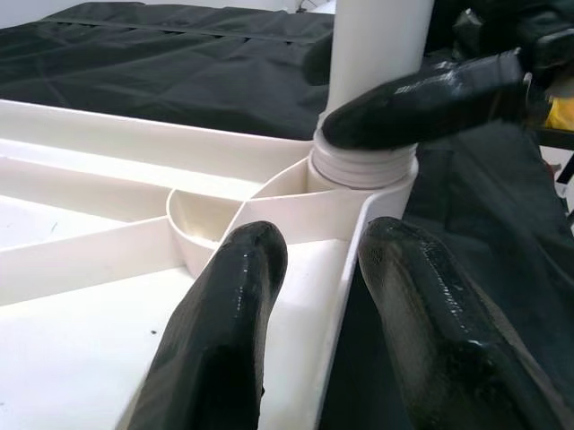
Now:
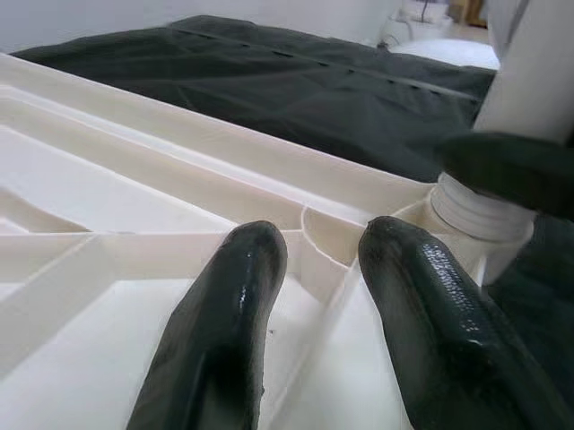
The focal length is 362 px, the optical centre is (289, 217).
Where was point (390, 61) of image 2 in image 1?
[288, 22]
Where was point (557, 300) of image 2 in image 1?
[447, 237]
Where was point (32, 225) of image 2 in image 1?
out of view
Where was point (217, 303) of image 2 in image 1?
on the gripper
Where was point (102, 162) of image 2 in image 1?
out of view
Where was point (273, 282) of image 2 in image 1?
on the gripper
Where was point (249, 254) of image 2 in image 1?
on the gripper
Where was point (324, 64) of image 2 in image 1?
[217, 35]
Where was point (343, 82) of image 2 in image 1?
[236, 51]
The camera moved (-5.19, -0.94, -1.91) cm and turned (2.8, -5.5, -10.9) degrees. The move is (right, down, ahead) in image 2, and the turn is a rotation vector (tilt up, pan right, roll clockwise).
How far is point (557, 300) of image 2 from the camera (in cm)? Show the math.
In image 1: (447, 237)
Lens distortion: small
With the camera's turn undone = (447, 237) rotated by (-2.8, 5.5, 10.9) degrees = (482, 291)
Parallax in x = 482 - 557 = -75 px
Pixels from centre = 482 - 289 = 193 px
Depth = (focal length * move right - pixels from centre * move ahead) / parallax = (362 * (-5.19) - 193 * (-1.91)) / (-75) = (-1878.78 - (-368.63)) / (-75) = -1510.15 / (-75) = 20.1 cm
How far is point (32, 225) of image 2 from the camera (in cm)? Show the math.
In image 1: out of view, so can't triangulate
Depth ~ 17.6 cm
